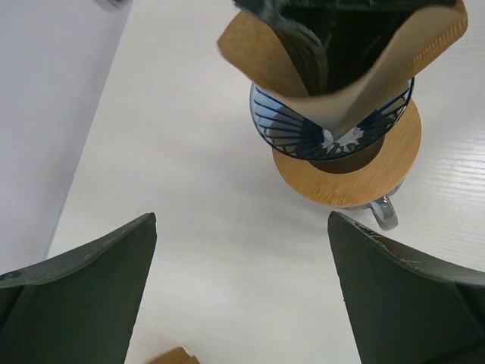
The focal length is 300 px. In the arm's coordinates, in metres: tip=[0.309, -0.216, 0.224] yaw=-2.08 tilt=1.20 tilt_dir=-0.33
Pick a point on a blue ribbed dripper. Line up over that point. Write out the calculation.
Blue ribbed dripper: at (292, 129)
Where the gripper would land: (321, 246)
Offset right in the image: about 0.018 m, ignoring height (the point only appears left of the landing spot because of the viewpoint)
Offset up in the image: about 0.065 m
Image right, in the arm's axes = (cos(yaw), sin(yaw)) = (cos(-2.08), sin(-2.08)) = (-0.487, -0.873)
Image up, in the arm's axes = (-sin(yaw), cos(yaw)) = (0.873, -0.487)
Move = offset right * image right + offset up * image up = 0.018 * (-0.487, -0.873) + 0.065 * (0.873, -0.487) = (0.048, -0.047) m
Target = tip + move = (0.309, -0.216) + (0.048, -0.047) = (0.357, -0.263) m
Length of the move = sqrt(0.048^2 + (-0.047)^2) = 0.067 m
Lined up before moving (within 0.02 m)? 0.067 >= 0.02, so no
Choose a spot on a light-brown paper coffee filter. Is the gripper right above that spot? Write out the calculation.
Light-brown paper coffee filter: at (265, 61)
Where the gripper would land: (321, 246)
Offset right in the image: about 0.013 m, ignoring height (the point only appears left of the landing spot because of the viewpoint)
Offset up in the image: about 0.093 m
Image right, in the arm's axes = (cos(yaw), sin(yaw)) = (cos(-2.08), sin(-2.08)) = (-0.487, -0.873)
Image up, in the arm's axes = (-sin(yaw), cos(yaw)) = (0.873, -0.487)
Move = offset right * image right + offset up * image up = 0.013 * (-0.487, -0.873) + 0.093 * (0.873, -0.487) = (0.075, -0.057) m
Target = tip + move = (0.309, -0.216) + (0.075, -0.057) = (0.384, -0.273) m
Length of the move = sqrt(0.075^2 + (-0.057)^2) = 0.094 m
Lined up (within 0.02 m)? 0.094 >= 0.02, so no
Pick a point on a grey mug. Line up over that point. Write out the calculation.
Grey mug: at (386, 214)
Where the gripper would land: (321, 246)
Offset right in the image: about 0.069 m
Offset up in the image: about 0.020 m
Image right, in the arm's axes = (cos(yaw), sin(yaw)) = (cos(-2.08), sin(-2.08)) = (-0.487, -0.873)
Image up, in the arm's axes = (-sin(yaw), cos(yaw)) = (0.873, -0.487)
Move = offset right * image right + offset up * image up = 0.069 * (-0.487, -0.873) + 0.020 * (0.873, -0.487) = (-0.016, -0.070) m
Target = tip + move = (0.309, -0.216) + (-0.016, -0.070) = (0.293, -0.286) m
Length of the move = sqrt((-0.016)^2 + (-0.070)^2) = 0.072 m
Lined up before moving (within 0.02 m)? 0.072 >= 0.02, so no
